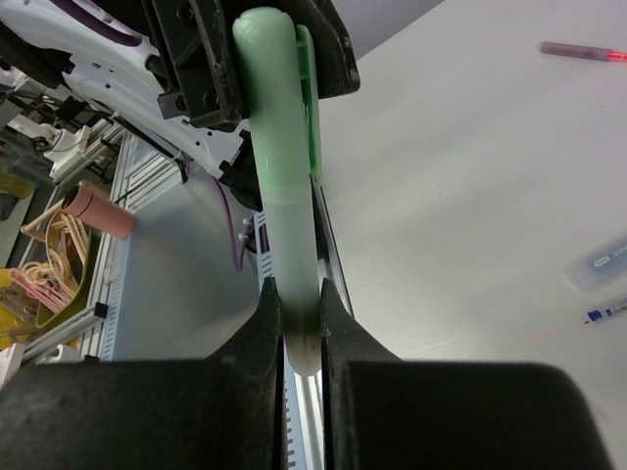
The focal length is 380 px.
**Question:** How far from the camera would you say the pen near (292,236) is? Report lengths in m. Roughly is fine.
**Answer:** approximately 0.10 m

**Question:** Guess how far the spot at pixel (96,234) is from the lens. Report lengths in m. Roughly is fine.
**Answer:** approximately 1.47 m

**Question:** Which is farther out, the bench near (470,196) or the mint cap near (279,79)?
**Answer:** the bench

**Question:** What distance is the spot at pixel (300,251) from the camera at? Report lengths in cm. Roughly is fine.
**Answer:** approximately 11 cm

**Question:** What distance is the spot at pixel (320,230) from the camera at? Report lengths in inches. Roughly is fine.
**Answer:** approximately 21 in

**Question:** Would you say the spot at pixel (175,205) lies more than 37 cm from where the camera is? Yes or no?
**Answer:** yes

